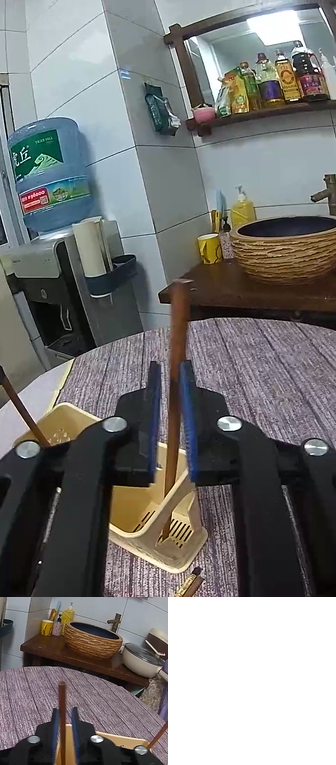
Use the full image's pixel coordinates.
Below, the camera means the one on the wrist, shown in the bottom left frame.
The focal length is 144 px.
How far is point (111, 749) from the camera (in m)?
0.067
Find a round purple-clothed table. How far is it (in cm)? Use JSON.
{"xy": [17, 695], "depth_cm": 42.9}
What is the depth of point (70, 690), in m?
0.517
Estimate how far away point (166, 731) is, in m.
0.416
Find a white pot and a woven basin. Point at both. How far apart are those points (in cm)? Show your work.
White pot: pixel (139, 659), depth ≈ 70.8 cm
Woven basin: pixel (92, 639), depth ≈ 73.2 cm
Offset in the image plane ≈ 28.1 cm
Depth offset = 73.2 − 70.8 = 2.4 cm
Total distance = √(offset in the image plane² + depth offset²) = √(28.1² + 2.4²) = 28.2 cm
